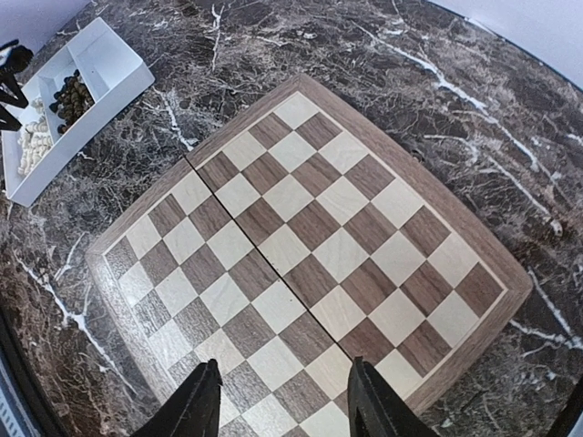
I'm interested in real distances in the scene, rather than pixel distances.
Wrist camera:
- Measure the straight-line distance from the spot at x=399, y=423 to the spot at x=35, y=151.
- around 52.2 cm
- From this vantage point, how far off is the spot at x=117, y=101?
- around 34.0 cm
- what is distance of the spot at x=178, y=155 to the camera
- around 31.2 cm
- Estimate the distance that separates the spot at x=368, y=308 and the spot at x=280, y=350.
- around 6.9 cm
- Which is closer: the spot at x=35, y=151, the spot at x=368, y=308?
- the spot at x=368, y=308
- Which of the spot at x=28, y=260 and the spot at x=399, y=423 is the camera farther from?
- the spot at x=28, y=260
